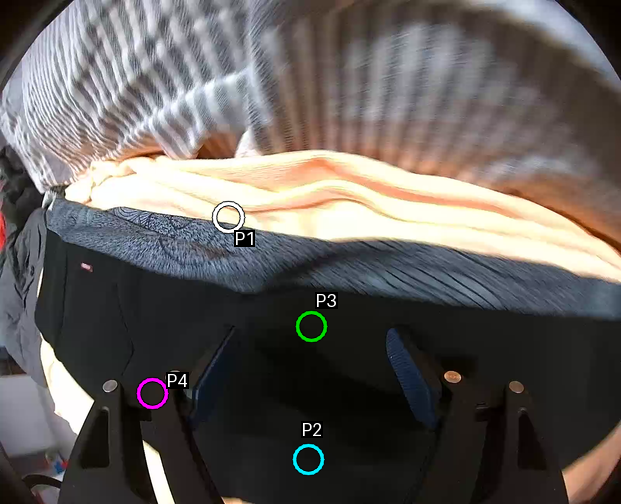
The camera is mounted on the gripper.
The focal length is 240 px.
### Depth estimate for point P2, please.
It's about 108 mm away.

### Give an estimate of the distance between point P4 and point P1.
~119 mm

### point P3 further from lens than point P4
Yes

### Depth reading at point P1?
About 153 mm.

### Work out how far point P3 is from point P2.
Looks like 85 mm.

